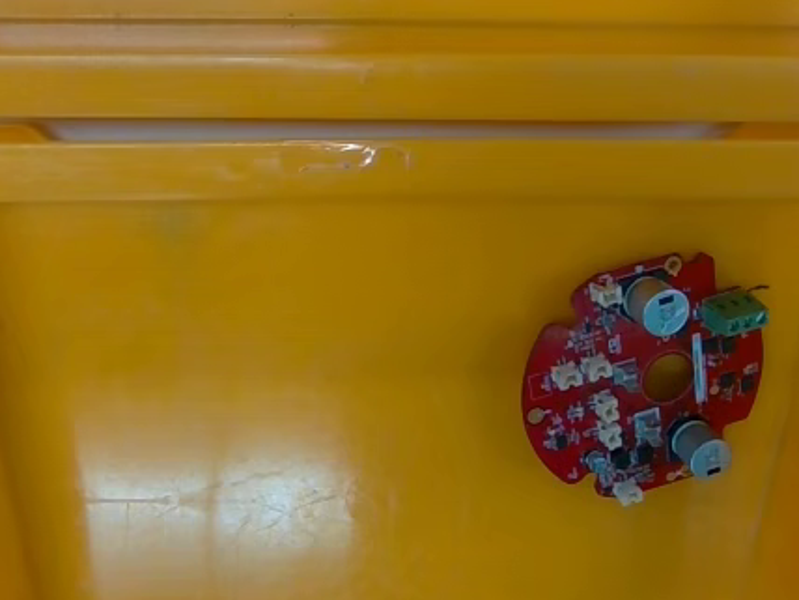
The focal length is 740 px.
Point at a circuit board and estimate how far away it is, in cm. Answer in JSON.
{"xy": [598, 393], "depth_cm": 25.6}
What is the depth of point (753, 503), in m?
0.29
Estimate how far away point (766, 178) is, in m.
0.18
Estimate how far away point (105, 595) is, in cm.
30.0
